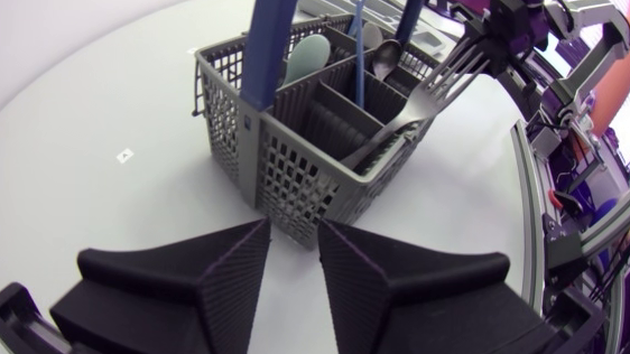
Who's farther from the camera here, the spot at pixel [296, 347] or the spot at pixel [470, 57]?
Depth comparison of the spot at pixel [296, 347] and the spot at pixel [470, 57]: the farther is the spot at pixel [470, 57].
Who's farther from the camera here, the spot at pixel [286, 141] or the spot at pixel [99, 198]?
Depth comparison of the spot at pixel [286, 141] and the spot at pixel [99, 198]: the farther is the spot at pixel [99, 198].
Who's farther from the camera here, the spot at pixel [499, 210] or the spot at pixel [366, 238]?
Depth comparison of the spot at pixel [499, 210] and the spot at pixel [366, 238]: the farther is the spot at pixel [499, 210].
So is the spot at pixel [132, 50] further from the camera than 80 centimeters, would you say?
no
Estimate, in the real 3D scene, the distance from the spot at pixel [286, 141] to the spot at pixel [132, 50].
Between the spot at pixel [286, 141] and the spot at pixel [132, 50], the distance is 41.1 centimeters.
